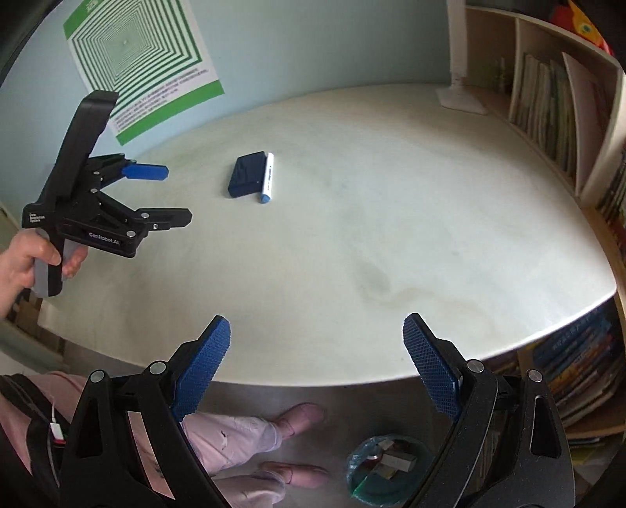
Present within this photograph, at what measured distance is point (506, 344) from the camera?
157 mm

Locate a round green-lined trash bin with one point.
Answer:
[382,475]

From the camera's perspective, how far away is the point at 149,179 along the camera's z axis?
0.731 feet

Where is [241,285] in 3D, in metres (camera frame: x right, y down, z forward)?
(-0.082, 0.034, 0.251)

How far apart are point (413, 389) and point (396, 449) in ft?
0.837

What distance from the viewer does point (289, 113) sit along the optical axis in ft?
1.631

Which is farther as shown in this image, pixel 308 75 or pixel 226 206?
pixel 308 75

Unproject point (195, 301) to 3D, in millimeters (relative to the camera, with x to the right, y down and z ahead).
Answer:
(-142, 54, 252)

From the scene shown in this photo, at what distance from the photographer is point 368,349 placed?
0.189m

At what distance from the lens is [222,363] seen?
0.671 ft

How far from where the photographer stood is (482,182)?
26.5 cm

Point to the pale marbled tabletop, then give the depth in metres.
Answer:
(391,235), 0.249 metres

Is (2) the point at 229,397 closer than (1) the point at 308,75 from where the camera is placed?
No

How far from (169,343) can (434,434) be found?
917mm

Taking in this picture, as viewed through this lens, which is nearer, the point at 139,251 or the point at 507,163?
the point at 507,163

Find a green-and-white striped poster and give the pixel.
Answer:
[137, 51]

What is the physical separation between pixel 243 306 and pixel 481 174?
1.179 feet

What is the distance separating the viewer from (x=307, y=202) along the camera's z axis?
30.3cm

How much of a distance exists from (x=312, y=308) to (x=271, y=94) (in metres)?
0.632

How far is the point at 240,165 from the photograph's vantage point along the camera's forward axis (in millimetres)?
358
